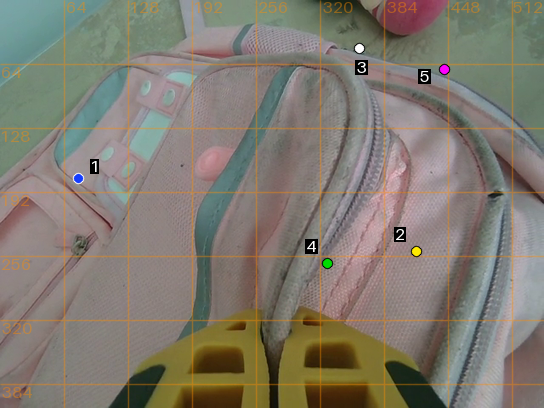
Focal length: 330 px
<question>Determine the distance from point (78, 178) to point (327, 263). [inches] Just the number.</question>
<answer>11.0</answer>
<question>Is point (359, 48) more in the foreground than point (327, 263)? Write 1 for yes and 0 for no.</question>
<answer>0</answer>
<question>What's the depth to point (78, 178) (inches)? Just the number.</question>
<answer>11.8</answer>
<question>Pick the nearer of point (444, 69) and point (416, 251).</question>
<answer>point (416, 251)</answer>
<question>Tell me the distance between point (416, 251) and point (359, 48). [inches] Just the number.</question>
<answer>14.0</answer>
